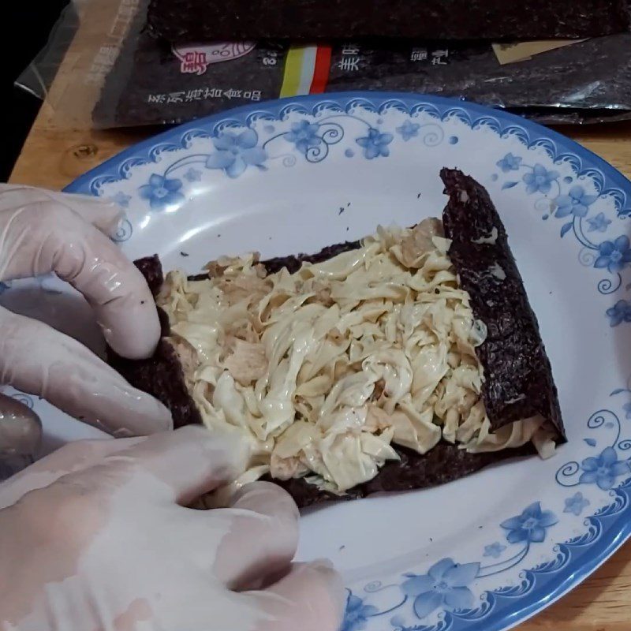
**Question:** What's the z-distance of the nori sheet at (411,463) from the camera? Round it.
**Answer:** About 43 cm

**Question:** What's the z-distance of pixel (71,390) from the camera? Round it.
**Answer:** About 42 cm

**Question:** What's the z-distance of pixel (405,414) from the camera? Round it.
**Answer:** About 43 cm

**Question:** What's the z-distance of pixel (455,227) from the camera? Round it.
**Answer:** About 46 cm

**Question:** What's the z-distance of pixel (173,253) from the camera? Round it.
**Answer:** About 52 cm

